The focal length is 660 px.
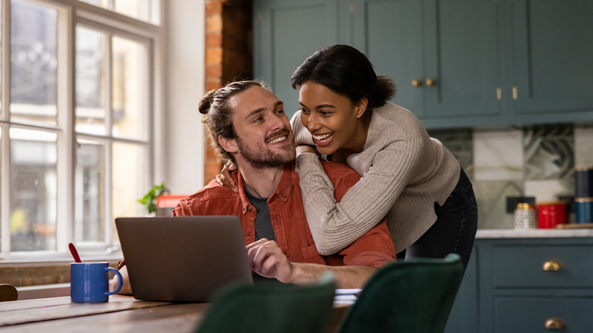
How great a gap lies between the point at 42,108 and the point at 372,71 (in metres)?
1.90

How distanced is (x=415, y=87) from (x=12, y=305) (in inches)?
110

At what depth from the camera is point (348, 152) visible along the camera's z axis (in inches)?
84.2

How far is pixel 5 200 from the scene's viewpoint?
293cm

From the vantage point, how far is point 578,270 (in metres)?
3.17

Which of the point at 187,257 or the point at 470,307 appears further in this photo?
the point at 470,307

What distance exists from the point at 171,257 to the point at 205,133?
2.59 m

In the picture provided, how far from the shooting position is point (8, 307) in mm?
1293

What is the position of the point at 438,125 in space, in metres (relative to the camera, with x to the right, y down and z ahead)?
(0.79, -0.23, 3.69)

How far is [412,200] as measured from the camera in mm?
2201

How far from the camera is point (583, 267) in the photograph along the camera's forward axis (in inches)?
125

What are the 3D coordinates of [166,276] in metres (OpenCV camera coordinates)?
(-0.26, 0.22, 1.34)

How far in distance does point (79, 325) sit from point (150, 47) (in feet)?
10.1

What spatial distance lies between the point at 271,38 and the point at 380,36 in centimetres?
68

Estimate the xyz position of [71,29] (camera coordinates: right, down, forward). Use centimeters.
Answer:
(-112, -68, 330)

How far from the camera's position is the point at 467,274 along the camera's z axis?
11.1ft

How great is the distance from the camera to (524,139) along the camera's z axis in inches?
154

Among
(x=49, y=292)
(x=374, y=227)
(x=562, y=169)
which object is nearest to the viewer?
(x=374, y=227)

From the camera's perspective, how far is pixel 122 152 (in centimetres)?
371

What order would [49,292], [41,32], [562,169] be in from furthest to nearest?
[562,169] > [41,32] > [49,292]

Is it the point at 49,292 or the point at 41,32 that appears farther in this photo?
the point at 41,32

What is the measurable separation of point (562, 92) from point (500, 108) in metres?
0.32

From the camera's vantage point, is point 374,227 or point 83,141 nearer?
point 374,227
